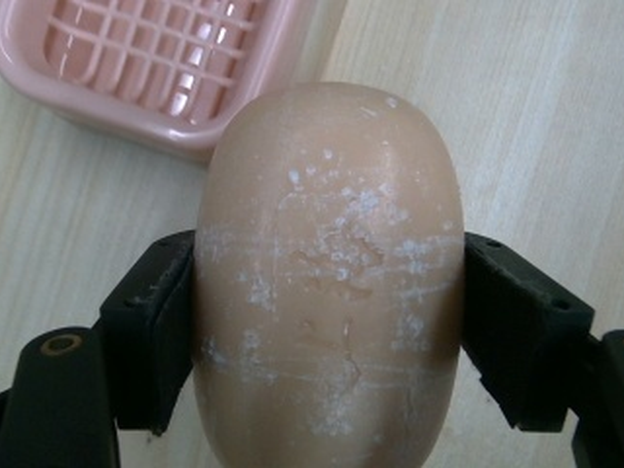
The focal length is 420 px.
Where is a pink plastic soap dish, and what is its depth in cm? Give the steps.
Location: (151, 63)
Opposite edges: (8, 78), (281, 78)
Apparent span = 281 - 8 = 273 px
True span ~ 7.9 cm
Depth = focal length * true span / apparent span = 420 * 7.9 / 273 = 12.2 cm
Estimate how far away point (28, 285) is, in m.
0.156
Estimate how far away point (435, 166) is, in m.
0.081
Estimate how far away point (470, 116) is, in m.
0.151
